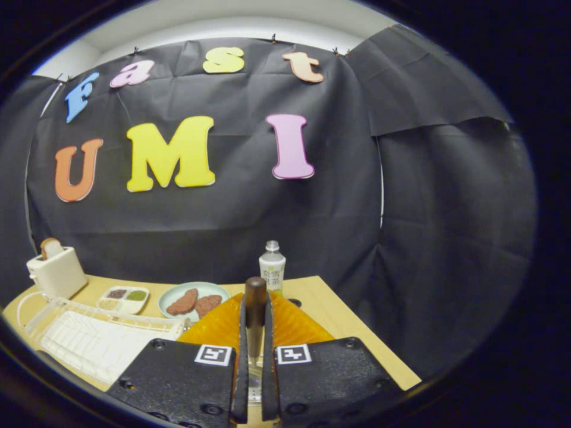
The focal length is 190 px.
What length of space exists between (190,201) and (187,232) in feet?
0.405

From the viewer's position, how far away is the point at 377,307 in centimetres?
72.3

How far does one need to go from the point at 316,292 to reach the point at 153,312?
1.473 ft

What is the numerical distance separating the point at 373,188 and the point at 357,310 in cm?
69.5

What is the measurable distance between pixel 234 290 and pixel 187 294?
0.477 ft

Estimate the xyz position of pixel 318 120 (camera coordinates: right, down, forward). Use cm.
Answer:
(14.8, -43.3, 68.4)

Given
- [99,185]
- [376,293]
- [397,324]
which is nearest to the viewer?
[99,185]

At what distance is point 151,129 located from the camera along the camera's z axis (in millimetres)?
514

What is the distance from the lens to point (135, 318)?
0.280 m

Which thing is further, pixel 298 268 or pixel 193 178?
pixel 298 268

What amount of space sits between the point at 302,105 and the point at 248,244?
26.29 inches

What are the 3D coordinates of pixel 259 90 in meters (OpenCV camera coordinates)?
(-0.082, -0.584, 0.619)

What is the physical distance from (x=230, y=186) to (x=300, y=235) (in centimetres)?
32.8

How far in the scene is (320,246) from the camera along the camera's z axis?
0.738 metres

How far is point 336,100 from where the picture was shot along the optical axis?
2.293 feet

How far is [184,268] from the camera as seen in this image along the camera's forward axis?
0.606 metres

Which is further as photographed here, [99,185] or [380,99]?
[380,99]

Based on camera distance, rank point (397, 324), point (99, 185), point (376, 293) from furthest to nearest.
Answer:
point (376, 293), point (397, 324), point (99, 185)

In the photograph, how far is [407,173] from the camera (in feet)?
2.032

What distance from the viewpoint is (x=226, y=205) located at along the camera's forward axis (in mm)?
635

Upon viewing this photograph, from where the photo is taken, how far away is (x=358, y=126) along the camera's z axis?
73.1cm

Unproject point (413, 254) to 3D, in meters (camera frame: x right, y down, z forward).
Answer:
(0.500, 0.169, 0.593)
